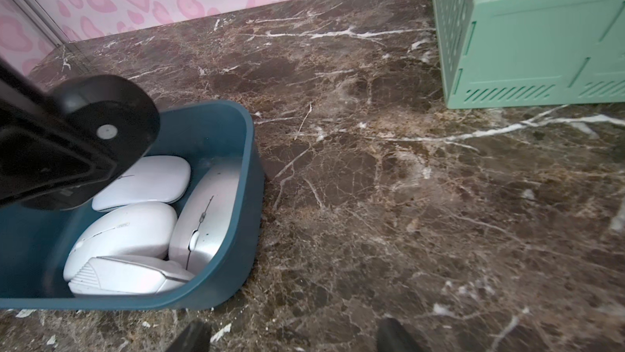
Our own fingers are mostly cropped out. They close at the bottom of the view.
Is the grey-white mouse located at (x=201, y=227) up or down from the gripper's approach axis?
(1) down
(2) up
1

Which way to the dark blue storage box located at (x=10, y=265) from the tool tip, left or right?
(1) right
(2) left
2

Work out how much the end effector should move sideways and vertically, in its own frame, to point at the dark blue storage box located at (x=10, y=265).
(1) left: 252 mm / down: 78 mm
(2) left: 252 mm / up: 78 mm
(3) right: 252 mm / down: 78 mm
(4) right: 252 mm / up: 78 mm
1

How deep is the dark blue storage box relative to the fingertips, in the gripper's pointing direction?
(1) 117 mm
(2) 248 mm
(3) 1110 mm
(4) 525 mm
1

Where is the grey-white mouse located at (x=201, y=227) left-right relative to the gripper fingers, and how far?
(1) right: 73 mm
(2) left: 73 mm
2

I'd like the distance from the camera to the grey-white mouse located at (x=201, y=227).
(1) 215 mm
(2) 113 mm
1

